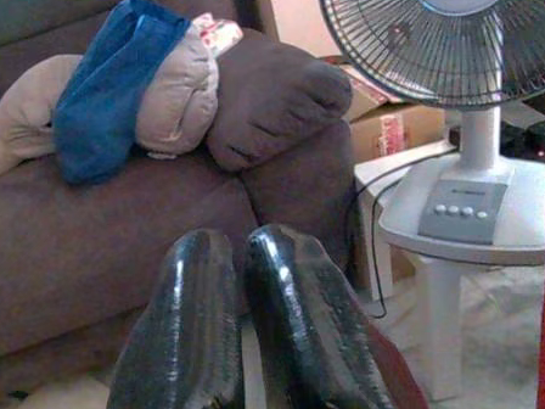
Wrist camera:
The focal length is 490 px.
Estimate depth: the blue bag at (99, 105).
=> 94.2 centimeters.
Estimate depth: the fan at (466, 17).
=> 54.0 centimeters.
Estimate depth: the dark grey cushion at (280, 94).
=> 86.9 centimeters.
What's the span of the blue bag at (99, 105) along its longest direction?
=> 41.2 centimeters.
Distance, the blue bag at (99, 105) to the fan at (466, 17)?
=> 63.7 centimeters.
